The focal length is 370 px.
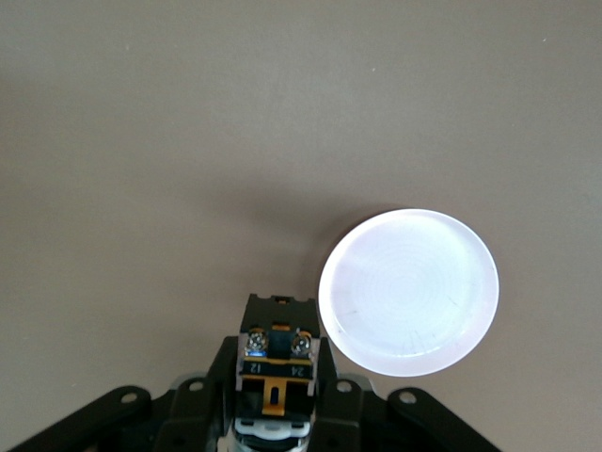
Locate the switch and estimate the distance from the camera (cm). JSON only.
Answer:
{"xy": [277, 363], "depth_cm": 12.4}

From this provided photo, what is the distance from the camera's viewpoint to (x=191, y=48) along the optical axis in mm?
353

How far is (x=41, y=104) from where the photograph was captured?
0.37m

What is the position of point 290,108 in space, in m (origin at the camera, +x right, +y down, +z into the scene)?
(-0.013, -0.118, 0.362)

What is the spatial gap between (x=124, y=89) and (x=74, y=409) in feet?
1.25

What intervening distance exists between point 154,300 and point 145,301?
0.037 ft

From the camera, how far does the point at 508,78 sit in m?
0.35

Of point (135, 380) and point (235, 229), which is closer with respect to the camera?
point (235, 229)

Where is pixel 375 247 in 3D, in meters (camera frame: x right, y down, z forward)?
(0.075, 0.020, 0.377)

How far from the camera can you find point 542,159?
1.186 ft

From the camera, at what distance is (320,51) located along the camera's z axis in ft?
1.15

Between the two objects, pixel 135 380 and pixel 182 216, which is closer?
pixel 182 216

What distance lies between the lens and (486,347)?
1.328 ft

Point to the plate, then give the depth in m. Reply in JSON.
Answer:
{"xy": [409, 293], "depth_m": 0.388}

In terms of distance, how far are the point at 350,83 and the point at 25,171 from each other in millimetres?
353

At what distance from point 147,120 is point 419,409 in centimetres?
36.5

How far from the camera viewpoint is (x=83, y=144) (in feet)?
1.24

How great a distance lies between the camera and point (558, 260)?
38.2 cm

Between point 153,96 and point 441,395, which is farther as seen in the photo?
point 441,395
